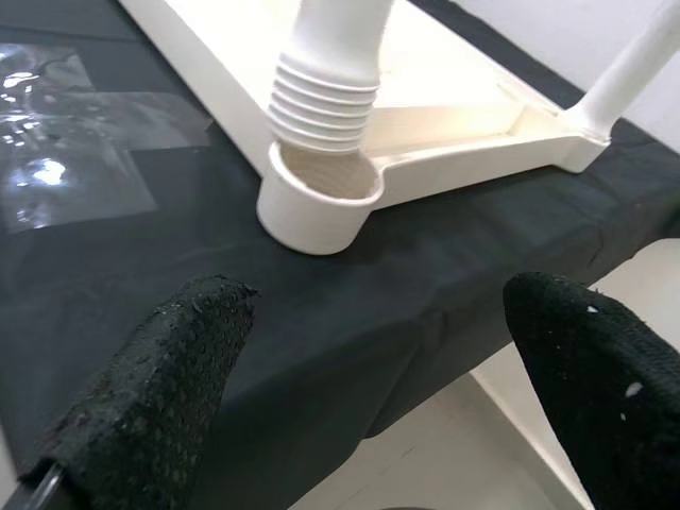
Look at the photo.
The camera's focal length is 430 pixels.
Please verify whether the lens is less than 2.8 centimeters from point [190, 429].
No
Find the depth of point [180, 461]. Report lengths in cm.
~6.5 centimeters
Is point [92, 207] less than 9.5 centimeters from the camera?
No
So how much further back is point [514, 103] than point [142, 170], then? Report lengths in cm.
~19.9 centimeters
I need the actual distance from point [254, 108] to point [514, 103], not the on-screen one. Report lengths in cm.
~30.3 centimeters
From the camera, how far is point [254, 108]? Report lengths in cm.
~25.0 centimeters
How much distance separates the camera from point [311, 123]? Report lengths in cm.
~20.2 centimeters
